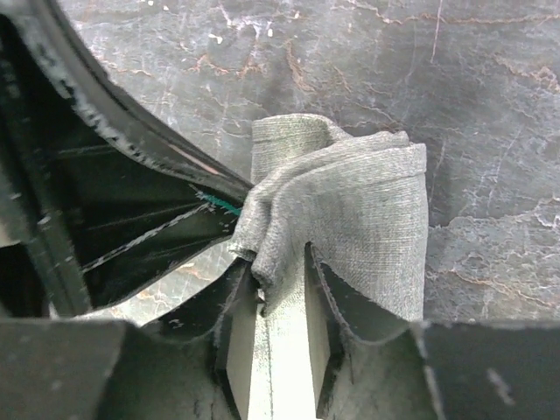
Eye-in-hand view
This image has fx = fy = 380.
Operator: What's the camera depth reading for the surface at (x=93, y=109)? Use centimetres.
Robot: 8.2
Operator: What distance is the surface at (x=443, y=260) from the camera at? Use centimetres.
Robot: 15.4
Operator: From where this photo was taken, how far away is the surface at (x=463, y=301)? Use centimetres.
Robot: 15.1
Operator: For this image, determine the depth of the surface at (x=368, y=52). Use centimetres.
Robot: 17.0
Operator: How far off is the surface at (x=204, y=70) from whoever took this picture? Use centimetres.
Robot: 21.1
